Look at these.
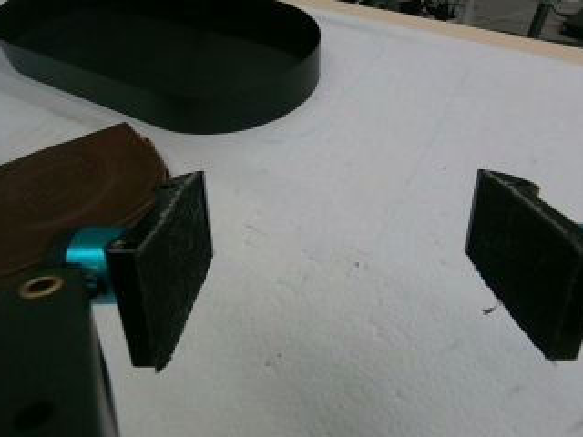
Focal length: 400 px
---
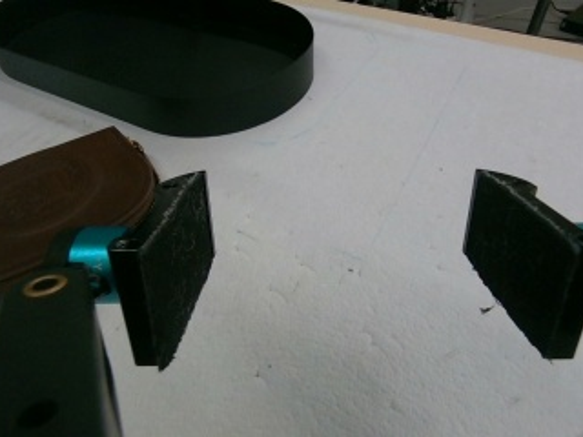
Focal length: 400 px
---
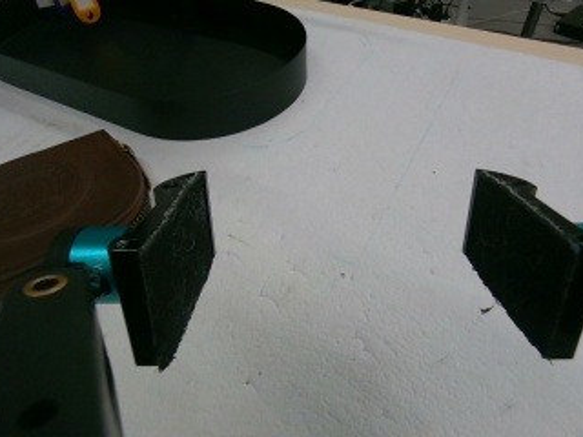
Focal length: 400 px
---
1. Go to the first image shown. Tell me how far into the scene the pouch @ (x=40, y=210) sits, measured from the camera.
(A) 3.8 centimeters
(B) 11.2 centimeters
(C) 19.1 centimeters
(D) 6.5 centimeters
(C)
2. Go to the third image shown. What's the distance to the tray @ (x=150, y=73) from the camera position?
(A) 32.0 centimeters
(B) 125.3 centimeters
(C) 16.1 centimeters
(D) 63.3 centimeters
(A)
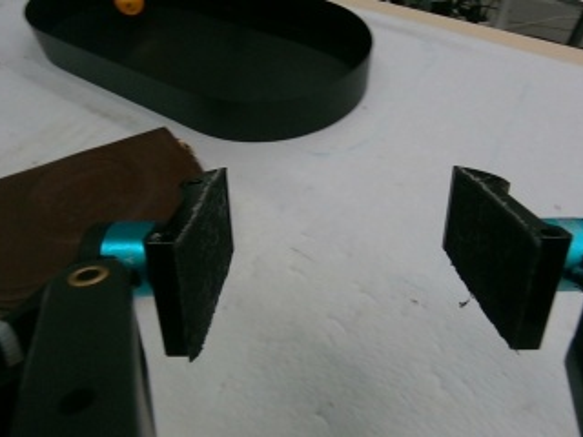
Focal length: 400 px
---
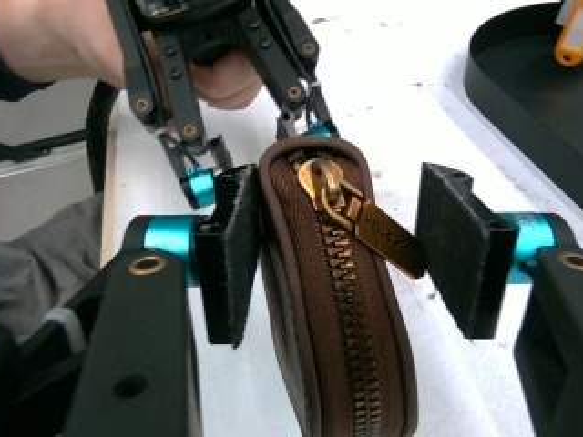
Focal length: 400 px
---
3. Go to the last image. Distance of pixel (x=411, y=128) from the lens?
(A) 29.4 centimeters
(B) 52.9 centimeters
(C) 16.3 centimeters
(A)
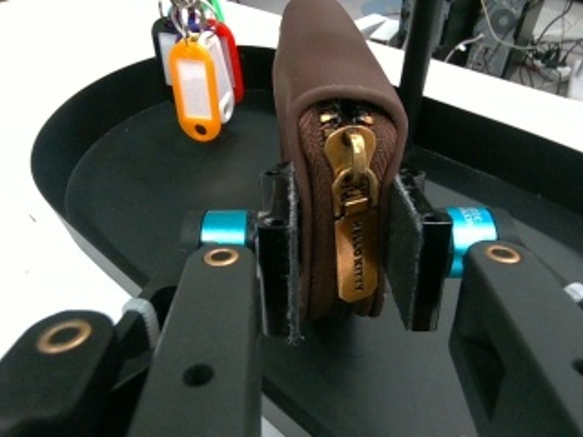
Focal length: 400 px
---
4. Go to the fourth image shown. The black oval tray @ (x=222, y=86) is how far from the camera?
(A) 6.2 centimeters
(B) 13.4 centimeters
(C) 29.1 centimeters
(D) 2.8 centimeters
(C)
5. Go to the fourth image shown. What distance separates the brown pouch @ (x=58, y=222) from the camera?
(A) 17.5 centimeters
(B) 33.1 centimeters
(A)
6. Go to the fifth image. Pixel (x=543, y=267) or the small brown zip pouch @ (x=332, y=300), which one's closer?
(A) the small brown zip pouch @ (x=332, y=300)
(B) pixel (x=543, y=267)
(B)
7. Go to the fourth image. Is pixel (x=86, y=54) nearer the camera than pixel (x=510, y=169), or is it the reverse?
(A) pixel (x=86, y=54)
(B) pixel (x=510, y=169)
(B)
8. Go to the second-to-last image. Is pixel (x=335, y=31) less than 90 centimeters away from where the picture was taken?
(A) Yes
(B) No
(A)
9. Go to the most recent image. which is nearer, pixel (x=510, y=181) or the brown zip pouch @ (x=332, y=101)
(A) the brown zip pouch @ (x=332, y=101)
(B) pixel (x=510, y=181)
(A)
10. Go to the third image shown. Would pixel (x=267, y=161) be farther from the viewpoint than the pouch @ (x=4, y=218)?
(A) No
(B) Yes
(B)
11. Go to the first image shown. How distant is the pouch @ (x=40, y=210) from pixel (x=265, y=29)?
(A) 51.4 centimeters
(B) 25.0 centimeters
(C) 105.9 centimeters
(B)
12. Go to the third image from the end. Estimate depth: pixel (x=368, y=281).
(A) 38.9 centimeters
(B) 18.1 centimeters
(B)
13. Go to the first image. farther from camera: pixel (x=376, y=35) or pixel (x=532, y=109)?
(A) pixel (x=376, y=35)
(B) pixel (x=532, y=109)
(A)
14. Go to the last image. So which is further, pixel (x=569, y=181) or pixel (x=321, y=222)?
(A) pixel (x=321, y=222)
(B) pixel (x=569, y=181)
(B)
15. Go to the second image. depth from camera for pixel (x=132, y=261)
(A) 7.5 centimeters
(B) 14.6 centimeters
(A)
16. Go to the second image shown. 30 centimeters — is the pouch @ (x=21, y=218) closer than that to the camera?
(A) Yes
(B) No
(A)
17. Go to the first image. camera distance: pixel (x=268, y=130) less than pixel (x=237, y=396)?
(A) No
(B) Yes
(A)
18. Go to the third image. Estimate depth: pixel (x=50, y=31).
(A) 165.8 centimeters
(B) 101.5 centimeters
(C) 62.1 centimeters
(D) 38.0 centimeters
(D)
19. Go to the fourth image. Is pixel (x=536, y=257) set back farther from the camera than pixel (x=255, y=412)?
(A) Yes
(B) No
(B)
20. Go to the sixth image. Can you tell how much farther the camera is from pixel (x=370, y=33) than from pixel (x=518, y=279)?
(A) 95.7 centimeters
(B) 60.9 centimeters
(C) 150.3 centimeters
(C)
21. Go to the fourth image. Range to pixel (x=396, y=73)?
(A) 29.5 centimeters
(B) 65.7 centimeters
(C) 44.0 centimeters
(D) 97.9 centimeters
(A)
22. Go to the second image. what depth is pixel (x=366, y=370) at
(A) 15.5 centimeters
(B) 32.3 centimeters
(A)
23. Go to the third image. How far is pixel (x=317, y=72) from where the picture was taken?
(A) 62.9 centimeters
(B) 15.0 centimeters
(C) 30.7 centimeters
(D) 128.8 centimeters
(C)
